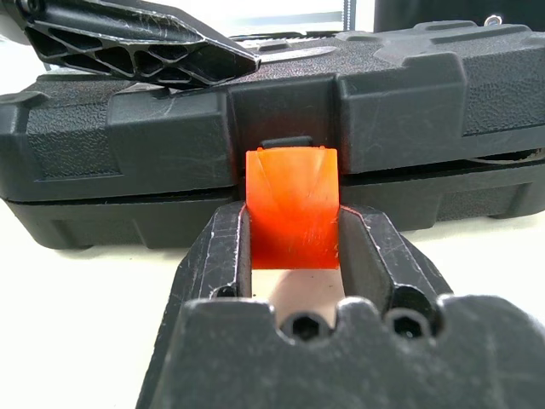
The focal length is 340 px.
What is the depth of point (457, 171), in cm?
11.3
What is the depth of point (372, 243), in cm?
7.2
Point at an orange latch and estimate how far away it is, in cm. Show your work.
Pixel: (292, 182)
Edge pixels: (292, 148), (293, 268)
Span in pixels = √((293 - 292)² + (268 - 148)²) = 120 px
Actual span ≈ 3.6 cm
Depth = focal length × actual span / span in pixels = 340 × 3.6 / 120 = 10.2 cm
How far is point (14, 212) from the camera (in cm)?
12.9
